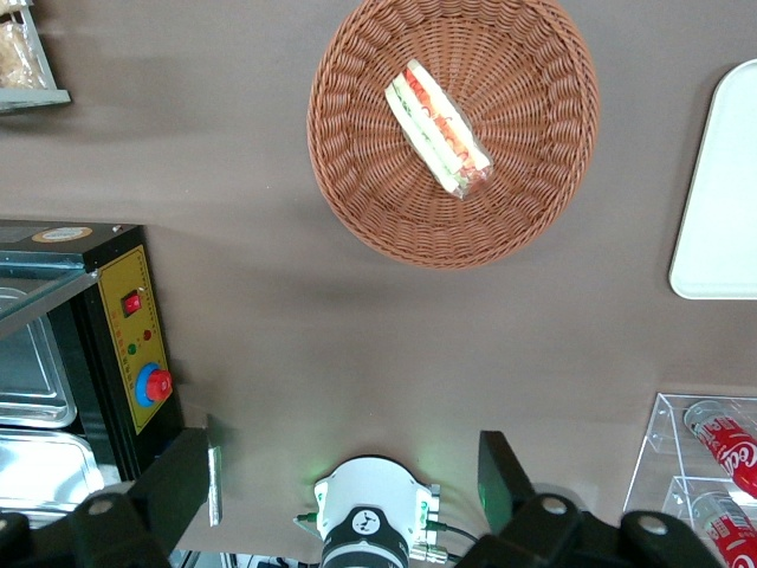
Query: lateral delta fingertips to the sandwich @ <438, 128>
Report lengths in m.
Result: right: 0.066 m
Query: Along the gripper's pointing direction, would the round reddish-brown wicker basket @ <355, 201> lie beyond a 0.8 m advance? Answer yes or no.
Result: no
Query: How far ahead of your fingertips is the sandwich @ <438, 128>, counting only the way the gripper faces? Report lengths in m.
Result: 0.290 m
